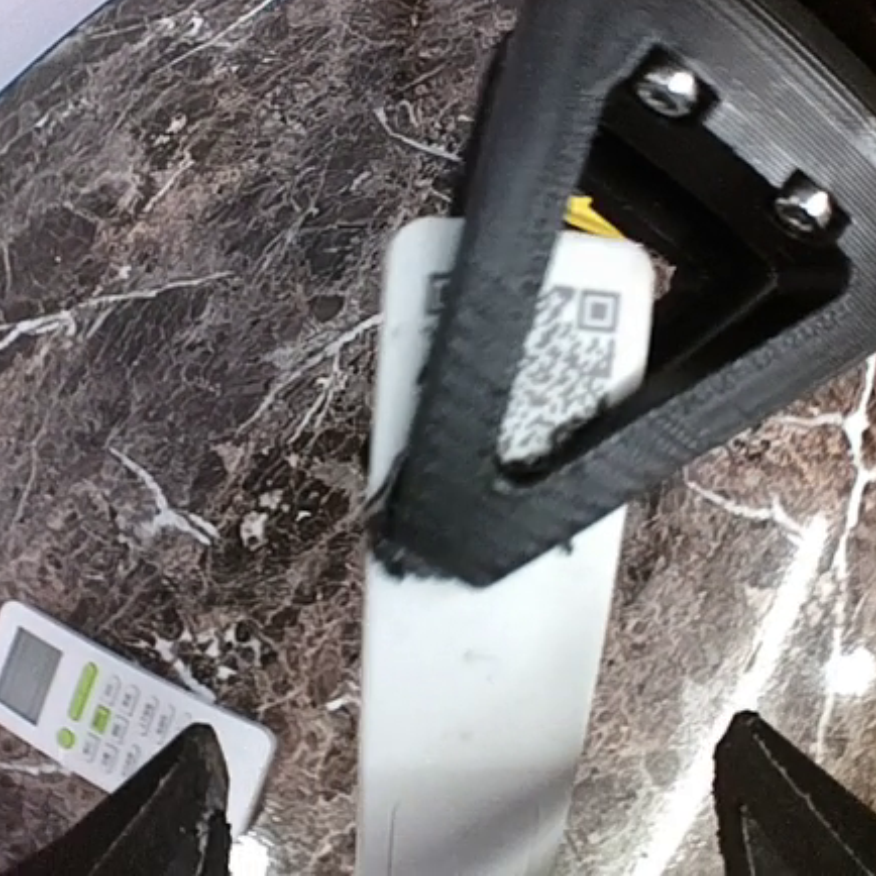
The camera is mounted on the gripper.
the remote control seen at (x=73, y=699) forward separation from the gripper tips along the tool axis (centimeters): 10
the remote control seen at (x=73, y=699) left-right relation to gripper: left
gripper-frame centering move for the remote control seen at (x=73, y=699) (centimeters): left: 16 / down: 13
